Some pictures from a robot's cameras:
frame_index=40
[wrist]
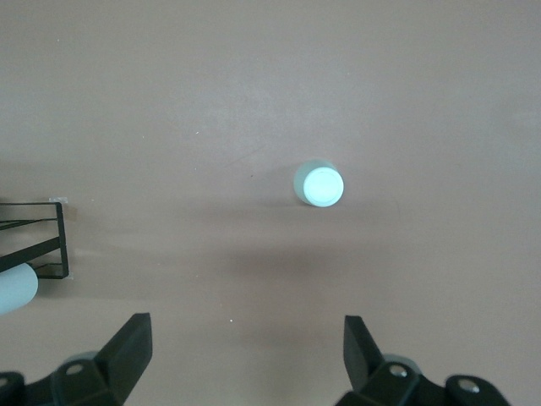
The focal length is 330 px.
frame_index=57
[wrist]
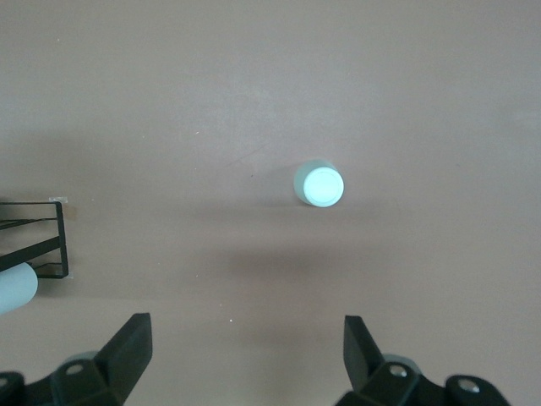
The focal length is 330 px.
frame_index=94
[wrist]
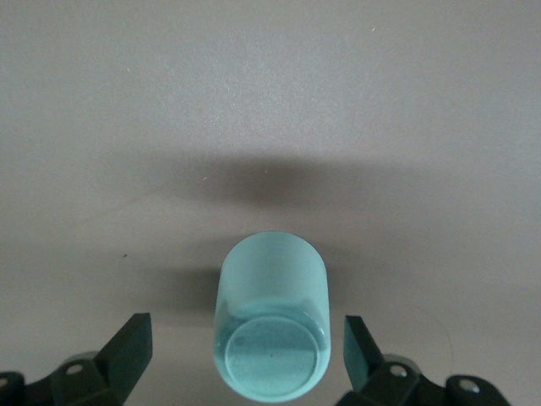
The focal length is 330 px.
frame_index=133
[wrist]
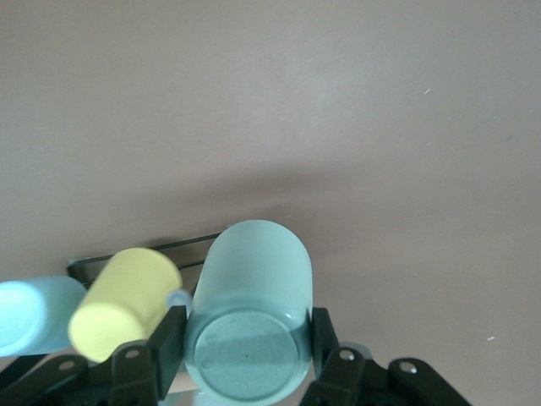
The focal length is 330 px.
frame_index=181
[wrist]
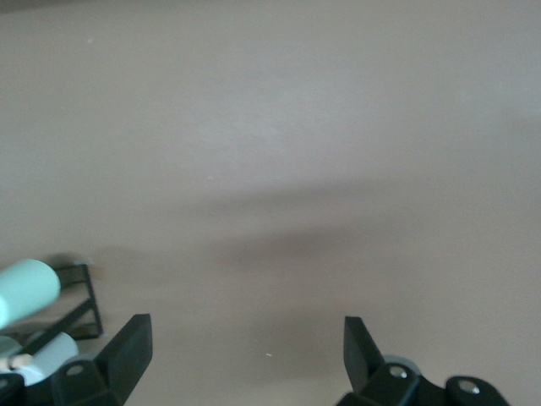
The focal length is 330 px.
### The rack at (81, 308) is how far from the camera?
52.0 cm.

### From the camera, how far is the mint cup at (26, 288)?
43.0 cm.

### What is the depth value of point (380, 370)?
10.7 cm.

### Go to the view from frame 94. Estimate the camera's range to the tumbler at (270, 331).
14.6 cm.

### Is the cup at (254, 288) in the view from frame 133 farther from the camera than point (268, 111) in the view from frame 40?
No.

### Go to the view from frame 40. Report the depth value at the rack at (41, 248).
49.7 cm.

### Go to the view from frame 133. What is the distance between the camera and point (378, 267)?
40.3 cm.

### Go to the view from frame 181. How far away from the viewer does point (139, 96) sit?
50.9 cm.

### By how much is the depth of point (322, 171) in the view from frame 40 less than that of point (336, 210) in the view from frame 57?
9.9 cm.

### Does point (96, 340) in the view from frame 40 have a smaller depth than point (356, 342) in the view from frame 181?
No.

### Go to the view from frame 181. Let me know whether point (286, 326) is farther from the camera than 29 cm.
Yes.

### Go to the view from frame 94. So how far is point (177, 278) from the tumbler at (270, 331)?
10.9 cm.

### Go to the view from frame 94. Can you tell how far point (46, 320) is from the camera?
23.9 cm.

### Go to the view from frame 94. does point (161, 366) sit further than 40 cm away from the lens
No.

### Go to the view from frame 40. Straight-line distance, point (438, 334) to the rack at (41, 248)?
67.6 cm.

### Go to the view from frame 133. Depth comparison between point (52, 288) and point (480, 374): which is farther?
Point (480, 374).

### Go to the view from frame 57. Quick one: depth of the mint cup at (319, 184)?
45.0 cm.

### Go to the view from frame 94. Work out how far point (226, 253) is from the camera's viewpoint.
22.9 cm.

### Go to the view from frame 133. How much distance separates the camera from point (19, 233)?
40.0 cm.

